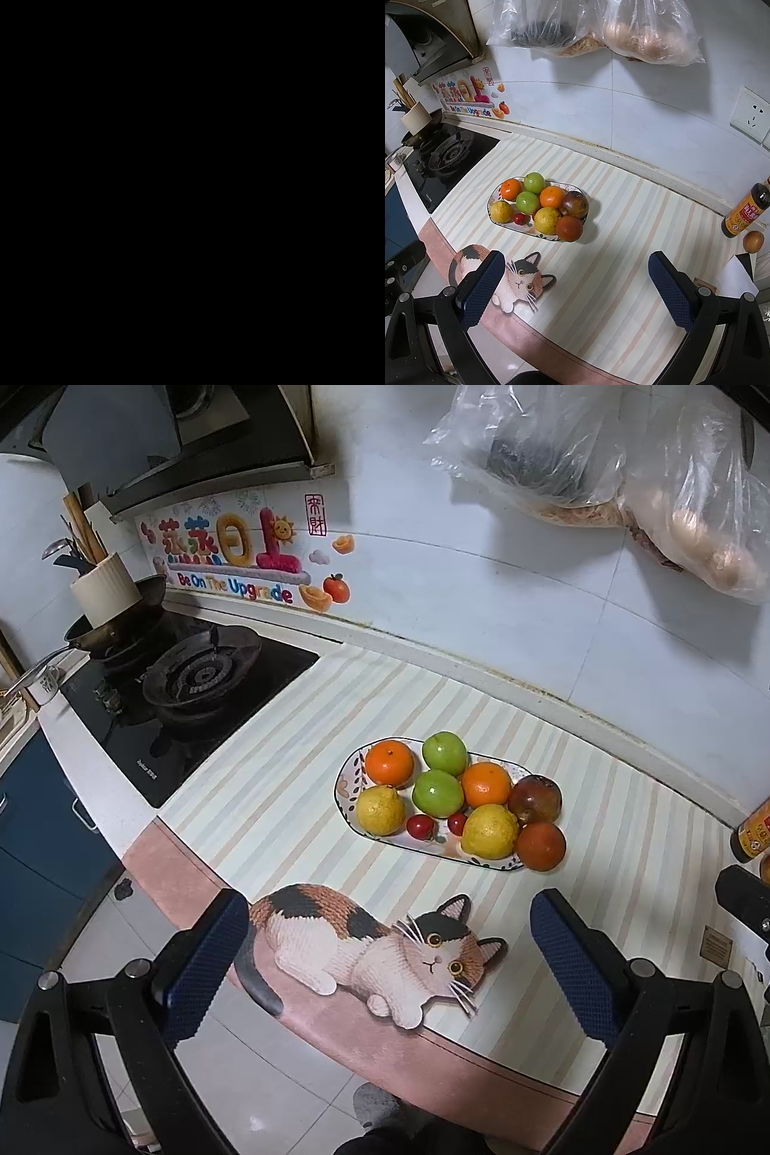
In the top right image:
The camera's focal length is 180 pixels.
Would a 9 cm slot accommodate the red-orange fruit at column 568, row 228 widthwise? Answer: Yes
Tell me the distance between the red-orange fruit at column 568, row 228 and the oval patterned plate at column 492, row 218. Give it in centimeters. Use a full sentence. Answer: The oval patterned plate at column 492, row 218 lies at a distance from the red-orange fruit at column 568, row 228 of about 20.4 cm.
